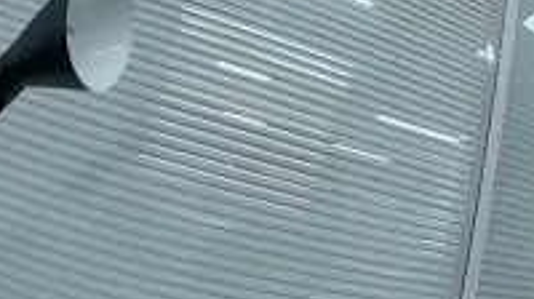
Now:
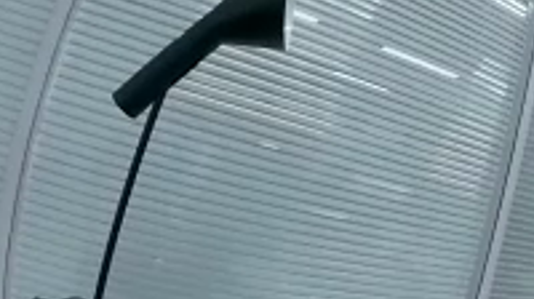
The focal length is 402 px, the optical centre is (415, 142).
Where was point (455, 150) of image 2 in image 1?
[398, 221]
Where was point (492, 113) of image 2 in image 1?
[455, 163]
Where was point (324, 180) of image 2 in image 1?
[222, 264]
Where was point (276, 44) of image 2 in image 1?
[76, 83]
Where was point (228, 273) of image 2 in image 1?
out of view
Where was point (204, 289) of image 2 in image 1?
out of view
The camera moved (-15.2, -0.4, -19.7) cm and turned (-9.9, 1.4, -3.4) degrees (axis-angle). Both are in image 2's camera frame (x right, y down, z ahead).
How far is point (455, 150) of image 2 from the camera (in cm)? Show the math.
Match in image 1: (398, 221)
Lens distortion: small
With the camera's turn undone = (398, 221) rotated by (9.9, -1.4, 3.4) degrees = (386, 149)
Shift in x = 386 - 455 = -69 px
Pixels from centre = 386 - 415 = -29 px
Depth = (focal length * move right - pixels from centre * move ahead) / shift = (402 * (-15.2) - (-29) * (-19.7)) / (-69) = (-6110.4 - 571.3) / (-69) = -6681.7 / (-69) = 96.8 cm
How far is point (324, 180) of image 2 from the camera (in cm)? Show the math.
Match in image 1: (222, 264)
Lens distortion: too large to triangulate
Depth ≈ 83.0 cm
